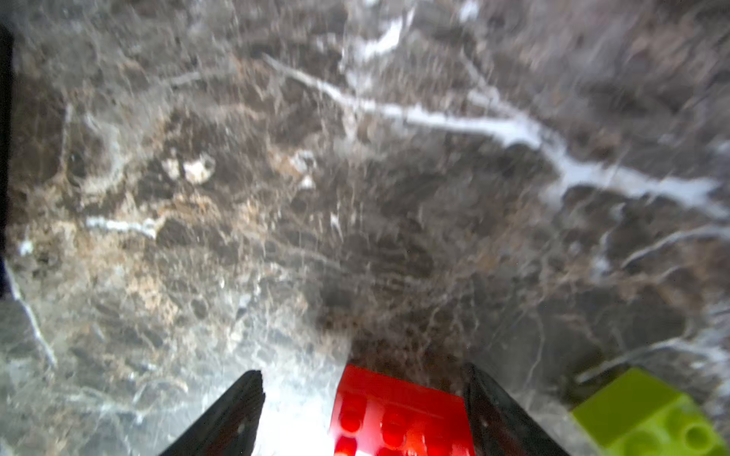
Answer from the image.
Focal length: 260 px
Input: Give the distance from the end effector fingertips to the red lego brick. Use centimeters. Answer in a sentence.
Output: Measured at the fingertips, my distance to the red lego brick is 1.6 cm.
